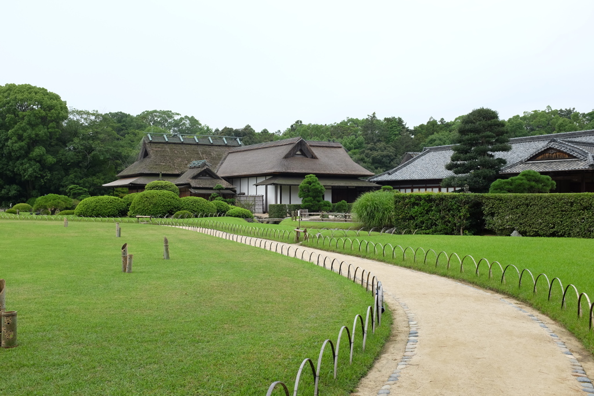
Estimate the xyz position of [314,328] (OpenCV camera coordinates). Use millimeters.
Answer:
(261, 1924, 7441)

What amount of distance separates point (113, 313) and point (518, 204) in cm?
1605

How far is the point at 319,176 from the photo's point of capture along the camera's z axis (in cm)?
4400

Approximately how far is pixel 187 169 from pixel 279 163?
1073 cm

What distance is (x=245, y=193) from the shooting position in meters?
45.1

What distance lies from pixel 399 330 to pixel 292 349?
7.37ft

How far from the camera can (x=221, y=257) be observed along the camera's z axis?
15.2 meters

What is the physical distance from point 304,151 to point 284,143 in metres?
1.97

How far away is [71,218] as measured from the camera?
32688mm

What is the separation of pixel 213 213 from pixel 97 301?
1010 inches

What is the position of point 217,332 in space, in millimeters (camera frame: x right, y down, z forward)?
(-1116, 1893, 7098)

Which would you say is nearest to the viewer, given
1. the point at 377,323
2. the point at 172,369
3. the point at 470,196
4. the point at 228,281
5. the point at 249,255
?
the point at 172,369

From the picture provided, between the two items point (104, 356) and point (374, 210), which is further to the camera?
point (374, 210)

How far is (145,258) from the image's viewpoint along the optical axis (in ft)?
49.2

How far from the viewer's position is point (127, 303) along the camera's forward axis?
28.9 ft

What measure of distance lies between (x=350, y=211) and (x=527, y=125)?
36.2 metres

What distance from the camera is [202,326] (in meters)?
7.43

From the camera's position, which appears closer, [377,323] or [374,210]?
[377,323]

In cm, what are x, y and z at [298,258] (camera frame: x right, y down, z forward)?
(5, 190, 1591)

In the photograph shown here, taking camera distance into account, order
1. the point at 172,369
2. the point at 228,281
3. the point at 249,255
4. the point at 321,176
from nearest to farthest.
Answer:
the point at 172,369 < the point at 228,281 < the point at 249,255 < the point at 321,176

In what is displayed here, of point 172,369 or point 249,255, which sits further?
point 249,255

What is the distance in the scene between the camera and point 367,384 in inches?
223

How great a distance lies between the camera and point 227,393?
5055 millimetres
